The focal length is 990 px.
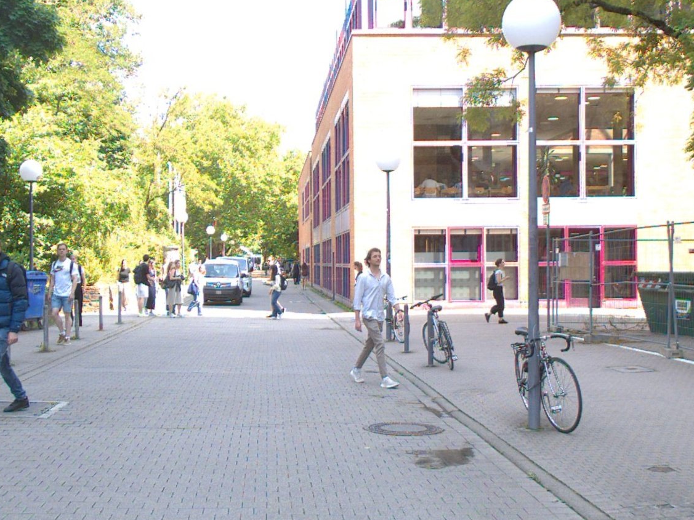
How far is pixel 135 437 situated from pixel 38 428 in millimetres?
1195

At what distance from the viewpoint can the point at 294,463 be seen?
7981 millimetres

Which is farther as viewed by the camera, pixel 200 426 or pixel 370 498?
pixel 200 426

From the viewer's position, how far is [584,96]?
35.0 metres

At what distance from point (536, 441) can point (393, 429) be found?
5.14 ft

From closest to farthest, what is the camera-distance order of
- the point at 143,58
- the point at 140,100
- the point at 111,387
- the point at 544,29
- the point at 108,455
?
the point at 108,455 → the point at 544,29 → the point at 111,387 → the point at 143,58 → the point at 140,100

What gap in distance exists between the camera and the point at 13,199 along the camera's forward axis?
32.2 m

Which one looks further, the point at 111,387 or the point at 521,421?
the point at 111,387

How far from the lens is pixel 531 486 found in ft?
24.0

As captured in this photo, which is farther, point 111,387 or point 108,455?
point 111,387

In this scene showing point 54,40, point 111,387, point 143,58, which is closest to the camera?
point 111,387

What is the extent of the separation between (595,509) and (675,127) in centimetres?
3070

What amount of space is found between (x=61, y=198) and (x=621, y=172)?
22.3 m

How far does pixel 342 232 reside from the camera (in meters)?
40.4

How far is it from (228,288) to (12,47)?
20852mm

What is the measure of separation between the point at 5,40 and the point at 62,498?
594 inches

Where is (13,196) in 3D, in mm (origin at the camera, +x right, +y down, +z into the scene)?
(-10887, -1986, 32108)

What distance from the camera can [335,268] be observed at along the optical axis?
44.1 m

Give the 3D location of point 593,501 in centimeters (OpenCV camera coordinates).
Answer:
(165, 154, 671)

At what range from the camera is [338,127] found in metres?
42.1

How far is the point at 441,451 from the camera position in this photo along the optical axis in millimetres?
8794

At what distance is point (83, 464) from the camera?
781 centimetres

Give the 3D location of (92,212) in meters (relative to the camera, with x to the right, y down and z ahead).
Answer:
(-8.29, -1.50, 32.14)
